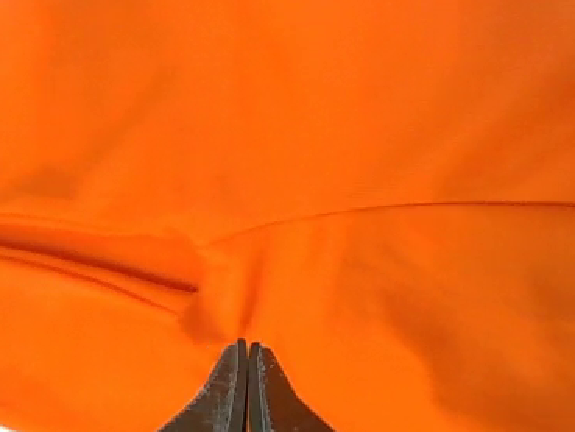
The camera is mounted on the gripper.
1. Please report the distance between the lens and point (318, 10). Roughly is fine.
22 cm
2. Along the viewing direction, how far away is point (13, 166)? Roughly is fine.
30 cm
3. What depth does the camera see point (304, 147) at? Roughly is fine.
22 cm
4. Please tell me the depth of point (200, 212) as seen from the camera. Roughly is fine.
24 cm
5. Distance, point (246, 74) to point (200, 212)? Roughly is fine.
6 cm
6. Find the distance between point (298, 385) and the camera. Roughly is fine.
22 cm
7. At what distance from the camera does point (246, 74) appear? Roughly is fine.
23 cm
